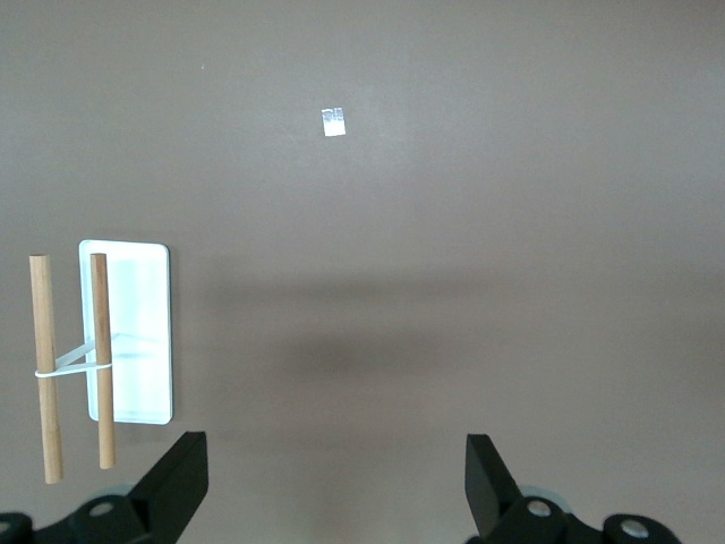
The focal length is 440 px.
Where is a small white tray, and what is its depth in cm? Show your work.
Pixel: (139, 308)
Edge pixels: (123, 242), (128, 422)
Size in pixels = sqrt((128 - 123)**2 + (422 - 242)**2) = 180 px
Real size ~ 24.2 cm
Depth = focal length * real size / size in pixels = 440 * 24.2 / 180 = 59.2 cm
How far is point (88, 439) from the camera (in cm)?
59.5
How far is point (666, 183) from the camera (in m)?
0.545
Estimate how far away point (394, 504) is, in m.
0.622
